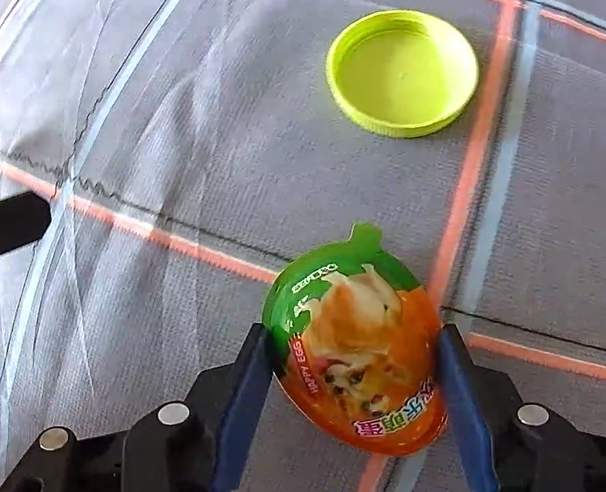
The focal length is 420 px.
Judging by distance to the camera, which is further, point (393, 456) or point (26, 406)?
point (26, 406)

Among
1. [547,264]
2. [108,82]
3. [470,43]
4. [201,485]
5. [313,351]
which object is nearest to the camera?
[201,485]

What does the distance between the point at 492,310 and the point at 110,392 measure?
14.6 cm

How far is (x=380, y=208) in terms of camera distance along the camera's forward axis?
5.65 inches

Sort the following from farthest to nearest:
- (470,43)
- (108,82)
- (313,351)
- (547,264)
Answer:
(108,82), (470,43), (547,264), (313,351)

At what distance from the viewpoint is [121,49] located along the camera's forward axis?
7.26 inches

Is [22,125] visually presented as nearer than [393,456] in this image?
No

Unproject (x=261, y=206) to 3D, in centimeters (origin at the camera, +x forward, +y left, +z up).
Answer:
(15.2, 1.5, 1.4)

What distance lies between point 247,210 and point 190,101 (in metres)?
0.06

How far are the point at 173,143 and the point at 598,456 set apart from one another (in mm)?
174

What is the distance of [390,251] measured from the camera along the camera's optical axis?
0.459 ft

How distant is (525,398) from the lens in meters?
0.12

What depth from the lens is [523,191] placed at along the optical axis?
135 millimetres

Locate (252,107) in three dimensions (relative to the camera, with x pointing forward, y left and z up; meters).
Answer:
(0.161, 0.021, 0.055)

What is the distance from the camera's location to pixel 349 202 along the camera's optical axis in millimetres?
146

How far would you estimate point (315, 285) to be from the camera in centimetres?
11.3

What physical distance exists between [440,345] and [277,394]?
0.06 meters

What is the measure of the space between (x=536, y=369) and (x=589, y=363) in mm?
21

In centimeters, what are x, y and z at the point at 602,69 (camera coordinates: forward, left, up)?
(13.8, -13.0, 7.8)

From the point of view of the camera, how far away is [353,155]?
0.490 ft

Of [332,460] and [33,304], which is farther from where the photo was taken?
[33,304]

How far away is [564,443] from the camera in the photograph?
61 mm

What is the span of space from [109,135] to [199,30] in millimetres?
64
